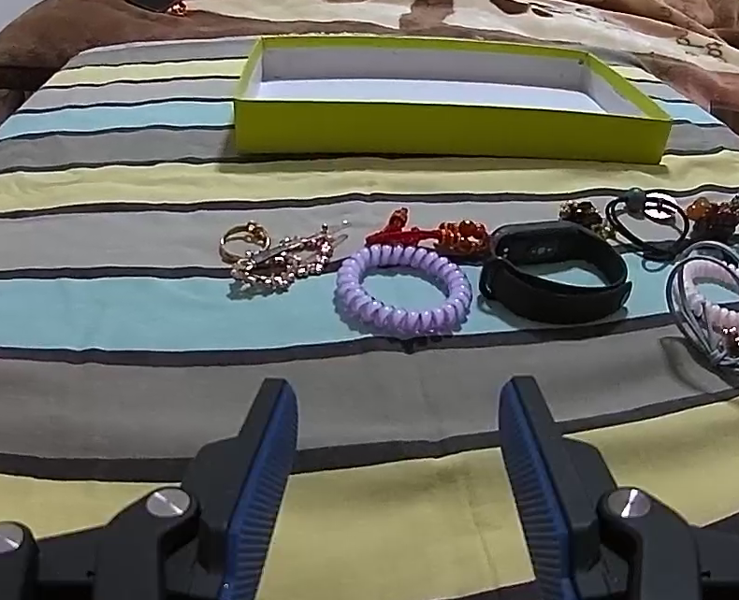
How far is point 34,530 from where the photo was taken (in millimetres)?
139

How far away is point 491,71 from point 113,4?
2.237 feet

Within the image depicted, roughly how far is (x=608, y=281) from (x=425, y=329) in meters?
0.09

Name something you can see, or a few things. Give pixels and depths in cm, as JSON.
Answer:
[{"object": "bed", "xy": [308, 348], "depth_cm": 20.7}, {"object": "striped bedspread", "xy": [123, 311], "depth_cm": 21.6}]

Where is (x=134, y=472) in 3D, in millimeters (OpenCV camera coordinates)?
(-72, 54, 160)

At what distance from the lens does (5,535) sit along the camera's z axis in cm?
6.8

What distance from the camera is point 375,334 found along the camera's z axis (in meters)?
0.21

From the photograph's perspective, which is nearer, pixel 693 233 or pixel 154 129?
pixel 693 233

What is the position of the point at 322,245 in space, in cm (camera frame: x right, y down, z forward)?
(-2.1, -2.4, 25.5)

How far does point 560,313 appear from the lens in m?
0.22

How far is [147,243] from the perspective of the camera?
0.829 feet

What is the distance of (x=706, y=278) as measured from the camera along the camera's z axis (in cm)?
24.8

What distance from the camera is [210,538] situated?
0.07 metres

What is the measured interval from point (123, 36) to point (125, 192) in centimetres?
58.9

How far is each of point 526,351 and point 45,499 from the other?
17.3cm

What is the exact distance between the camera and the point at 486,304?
232 mm

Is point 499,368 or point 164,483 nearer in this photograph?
point 164,483

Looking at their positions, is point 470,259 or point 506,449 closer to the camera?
point 506,449
